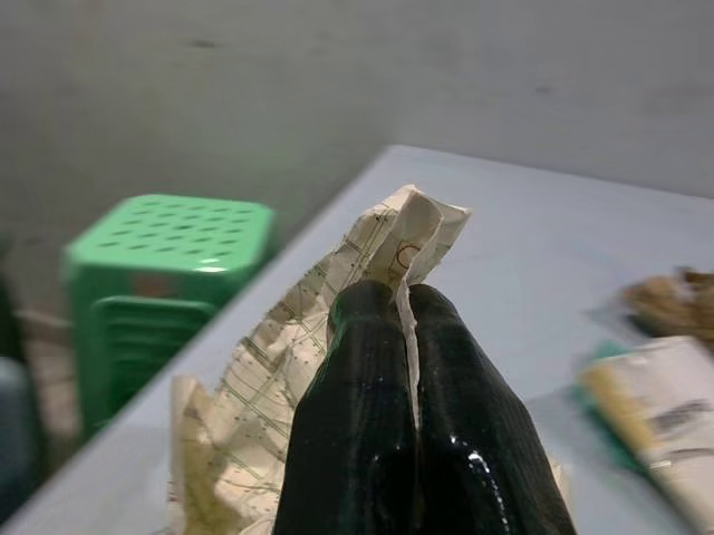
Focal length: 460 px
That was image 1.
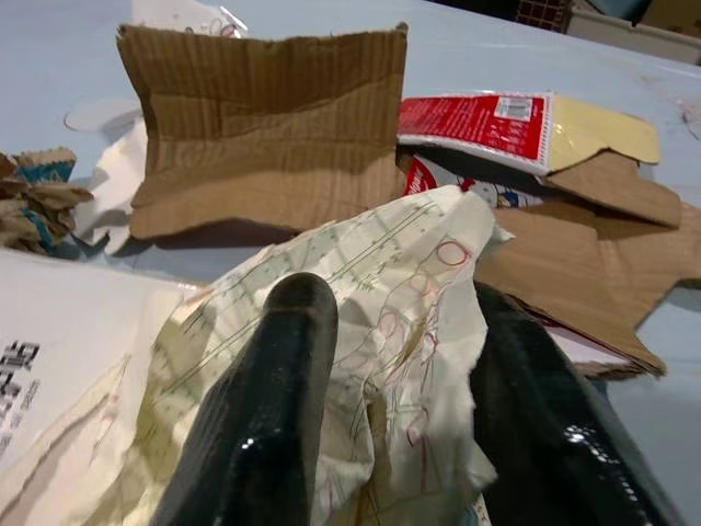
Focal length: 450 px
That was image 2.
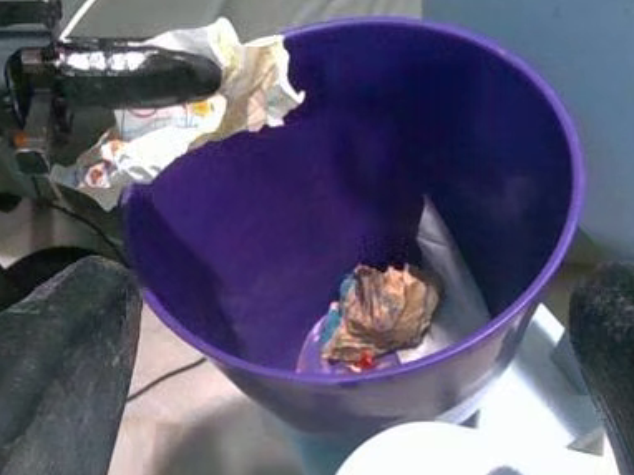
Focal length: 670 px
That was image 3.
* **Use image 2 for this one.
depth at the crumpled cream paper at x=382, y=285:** 117 mm
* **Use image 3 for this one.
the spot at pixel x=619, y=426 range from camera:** 89 mm
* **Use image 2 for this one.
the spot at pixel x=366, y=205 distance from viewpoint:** 179 mm
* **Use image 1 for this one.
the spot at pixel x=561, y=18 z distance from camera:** 804 mm
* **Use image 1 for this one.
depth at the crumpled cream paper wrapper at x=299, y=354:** 120 mm
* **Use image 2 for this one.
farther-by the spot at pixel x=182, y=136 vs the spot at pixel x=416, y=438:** 122 mm
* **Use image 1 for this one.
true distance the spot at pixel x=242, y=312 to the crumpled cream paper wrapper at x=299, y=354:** 156 mm
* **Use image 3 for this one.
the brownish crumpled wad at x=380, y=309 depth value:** 624 mm
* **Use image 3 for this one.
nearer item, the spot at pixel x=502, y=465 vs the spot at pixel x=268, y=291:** the spot at pixel x=502, y=465
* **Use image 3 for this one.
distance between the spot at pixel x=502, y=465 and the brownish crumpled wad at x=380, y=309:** 489 mm
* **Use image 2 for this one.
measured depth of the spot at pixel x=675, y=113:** 291 mm
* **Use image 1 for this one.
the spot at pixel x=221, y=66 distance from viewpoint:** 815 mm
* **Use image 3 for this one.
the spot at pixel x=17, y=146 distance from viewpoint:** 284 mm
